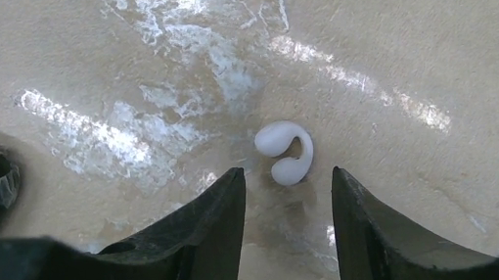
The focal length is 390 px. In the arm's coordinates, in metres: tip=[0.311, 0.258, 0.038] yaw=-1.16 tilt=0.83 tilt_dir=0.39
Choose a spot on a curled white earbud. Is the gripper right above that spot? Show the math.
Curled white earbud: at (277, 136)
Going straight down, the gripper lands at: (287, 167)
Gap right in the image ≈ -0.005 m
Gap up in the image ≈ 0.014 m
Image right, in the arm's axes = (cos(yaw), sin(yaw)) = (cos(-1.16), sin(-1.16)) = (0.399, -0.917)
Image up, in the arm's axes = (-sin(yaw), cos(yaw)) = (0.917, 0.399)
Move = gap right × image right + gap up × image up = -0.005 × (0.399, -0.917) + 0.014 × (0.917, 0.399) = (0.011, 0.010) m
Target = tip + move = (0.311, 0.258) + (0.011, 0.010) = (0.322, 0.268) m
Distance to move = √(0.011² + 0.010²) = 0.015 m
Lined up (within 0.02 m)? 0.015 < 0.02, so yes
